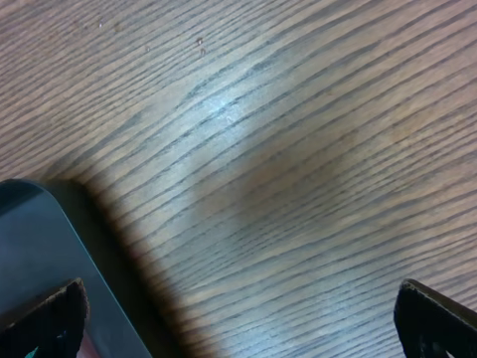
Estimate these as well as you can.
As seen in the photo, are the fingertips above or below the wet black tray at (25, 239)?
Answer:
below
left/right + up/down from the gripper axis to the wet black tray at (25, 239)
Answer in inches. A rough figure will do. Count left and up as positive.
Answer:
(6, -2)
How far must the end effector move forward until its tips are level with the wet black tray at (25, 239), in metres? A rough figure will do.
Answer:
0.11
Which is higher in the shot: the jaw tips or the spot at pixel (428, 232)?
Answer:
the spot at pixel (428, 232)
